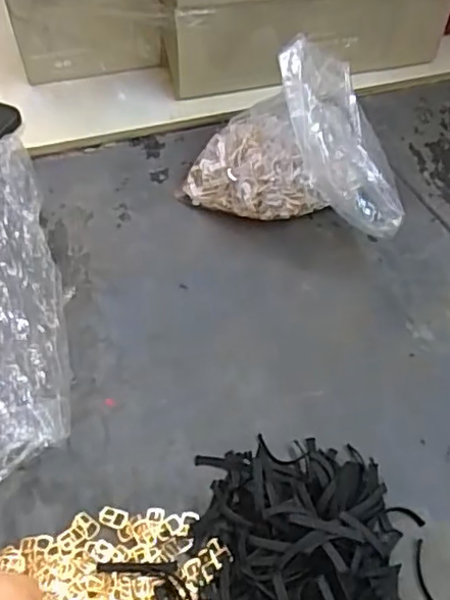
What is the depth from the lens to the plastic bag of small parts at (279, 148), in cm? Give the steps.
Edge pixels: (181, 188), (397, 188)
Physical size across the view ≈ 18.3 cm
Size in the image = 397 - 181 = 216 px
Focal length ≈ 620 px
Depth = focal length × physical size / size in the image = 620 × 18.3 / 216 = 52.5 cm
